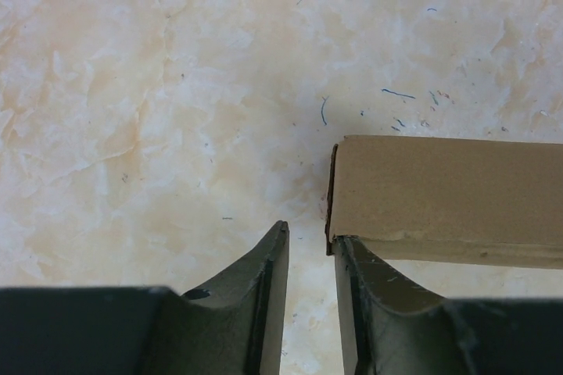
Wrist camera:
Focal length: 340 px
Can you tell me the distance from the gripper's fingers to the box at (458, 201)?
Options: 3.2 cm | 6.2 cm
6.2 cm
